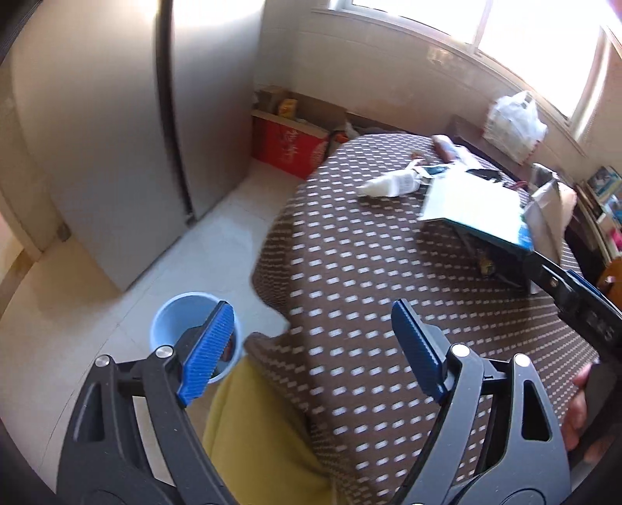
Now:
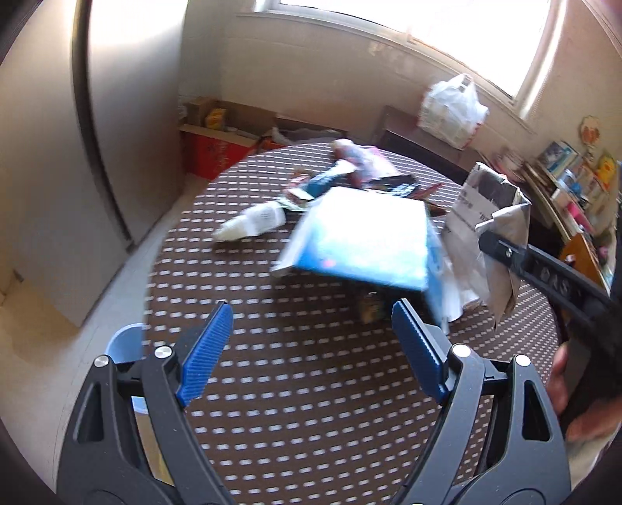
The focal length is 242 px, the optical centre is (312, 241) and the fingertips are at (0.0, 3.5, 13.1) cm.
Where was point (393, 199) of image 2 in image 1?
[494, 187]
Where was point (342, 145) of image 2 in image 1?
[440, 140]
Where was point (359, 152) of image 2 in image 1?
[454, 148]
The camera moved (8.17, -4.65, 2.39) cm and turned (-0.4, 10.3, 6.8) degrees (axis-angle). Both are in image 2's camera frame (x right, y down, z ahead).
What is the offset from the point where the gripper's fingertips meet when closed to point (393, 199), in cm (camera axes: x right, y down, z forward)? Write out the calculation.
Same point in image 1: (494, 187)
Lens distortion: too large to triangulate
Depth: about 21.8 cm
Right of the camera: about 7.6 cm
Down from the camera: about -3.9 cm
From the fingertips = (right, down, depth) - fingertips = (7.6, -3.9, 21.8) - (0.0, 3.5, 13.1) = (7.6, -7.4, 8.7) cm
Would closing now pinch that exact spot? no
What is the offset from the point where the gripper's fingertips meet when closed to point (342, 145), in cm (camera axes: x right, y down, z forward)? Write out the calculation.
Same point in image 1: (440, 140)
Lens distortion: too large to triangulate
Depth: about 32.8 cm
Right of the camera: about 4.3 cm
Down from the camera: about -13.8 cm
From the fingertips = (right, down, depth) - fingertips = (4.3, -13.8, 32.8) - (0.0, 3.5, 13.1) = (4.3, -17.3, 19.7) cm
Would closing now pinch that exact spot? no
